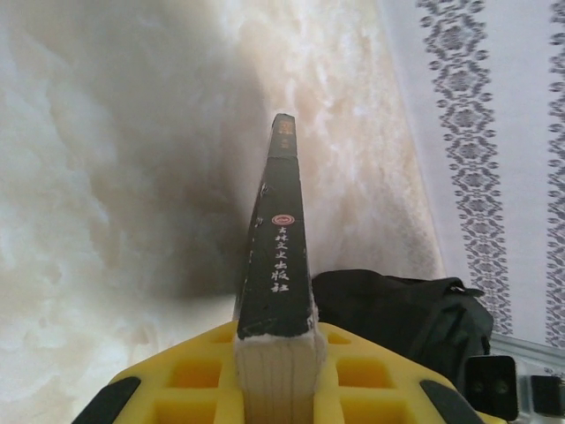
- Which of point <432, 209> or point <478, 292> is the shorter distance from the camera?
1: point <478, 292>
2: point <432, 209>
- 1
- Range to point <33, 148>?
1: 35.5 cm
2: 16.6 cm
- 2
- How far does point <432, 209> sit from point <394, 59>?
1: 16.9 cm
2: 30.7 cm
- 2
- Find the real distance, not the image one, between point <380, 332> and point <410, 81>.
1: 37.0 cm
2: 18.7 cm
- 1
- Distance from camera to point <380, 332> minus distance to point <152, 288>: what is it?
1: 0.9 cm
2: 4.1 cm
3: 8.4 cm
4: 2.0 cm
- 3
